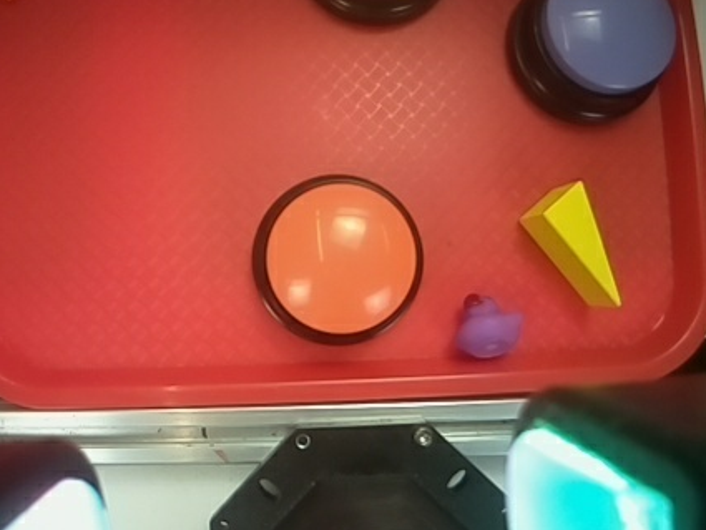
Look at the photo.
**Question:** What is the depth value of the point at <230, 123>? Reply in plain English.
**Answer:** Approximately 31.1cm.

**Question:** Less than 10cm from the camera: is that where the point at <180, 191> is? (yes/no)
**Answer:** no

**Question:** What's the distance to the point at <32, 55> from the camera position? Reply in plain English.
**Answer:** Maybe 30.6cm.

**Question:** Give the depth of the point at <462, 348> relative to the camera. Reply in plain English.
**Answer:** 29.9cm or so.

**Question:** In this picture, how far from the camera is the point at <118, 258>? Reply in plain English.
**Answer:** Looks like 30.1cm.

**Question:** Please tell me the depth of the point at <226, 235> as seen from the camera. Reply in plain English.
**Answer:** Looks like 30.6cm.

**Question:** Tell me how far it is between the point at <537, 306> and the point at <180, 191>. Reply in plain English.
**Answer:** I get 21.1cm.

